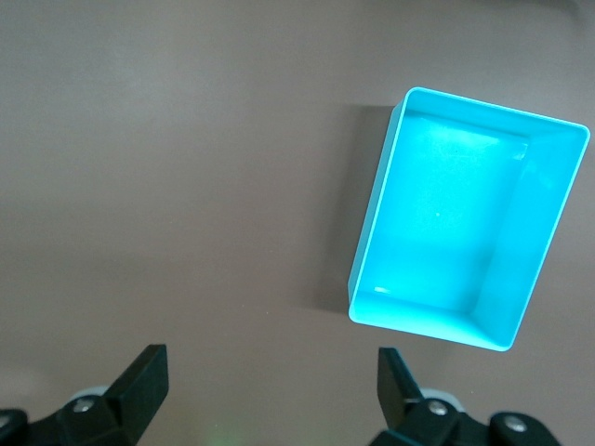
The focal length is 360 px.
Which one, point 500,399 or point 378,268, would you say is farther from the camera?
point 500,399

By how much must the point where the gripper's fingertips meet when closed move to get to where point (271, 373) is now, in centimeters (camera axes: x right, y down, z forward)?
(-4.0, 20.3, 46.7)

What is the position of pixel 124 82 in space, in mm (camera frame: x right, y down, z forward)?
(-264, -214, 537)

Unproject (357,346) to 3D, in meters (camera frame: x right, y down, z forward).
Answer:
(0.099, 0.210, 0.619)

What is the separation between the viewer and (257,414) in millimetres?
647

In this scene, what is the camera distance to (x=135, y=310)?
0.609 meters

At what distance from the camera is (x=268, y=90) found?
1.766 feet

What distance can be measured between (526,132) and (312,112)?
31.6 centimetres

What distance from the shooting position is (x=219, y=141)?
1.817ft

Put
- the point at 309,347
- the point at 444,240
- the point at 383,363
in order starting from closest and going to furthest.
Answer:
the point at 383,363 < the point at 444,240 < the point at 309,347

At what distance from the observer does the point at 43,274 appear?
1.960ft

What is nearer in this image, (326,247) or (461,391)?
(326,247)

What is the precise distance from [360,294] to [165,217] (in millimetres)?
341

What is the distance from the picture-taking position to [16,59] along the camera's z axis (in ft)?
1.744

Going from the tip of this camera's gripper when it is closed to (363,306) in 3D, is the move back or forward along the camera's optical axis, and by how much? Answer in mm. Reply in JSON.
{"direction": "forward", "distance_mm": 388}

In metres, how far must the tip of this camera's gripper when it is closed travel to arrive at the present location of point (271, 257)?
0.427

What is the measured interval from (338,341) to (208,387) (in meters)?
0.247

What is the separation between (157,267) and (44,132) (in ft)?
0.888

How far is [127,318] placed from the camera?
612 millimetres

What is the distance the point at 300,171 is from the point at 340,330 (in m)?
0.277

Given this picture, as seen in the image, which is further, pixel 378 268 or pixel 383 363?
pixel 378 268

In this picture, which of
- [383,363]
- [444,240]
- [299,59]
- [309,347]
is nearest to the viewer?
[383,363]

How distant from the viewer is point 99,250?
58.9cm

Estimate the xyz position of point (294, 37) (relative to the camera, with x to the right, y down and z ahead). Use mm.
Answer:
(-8, -274, 524)

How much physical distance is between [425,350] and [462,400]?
123 mm

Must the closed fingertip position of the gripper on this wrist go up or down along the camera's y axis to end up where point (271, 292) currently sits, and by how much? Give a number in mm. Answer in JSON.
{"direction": "down", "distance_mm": 53}

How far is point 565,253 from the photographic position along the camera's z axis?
0.583 meters
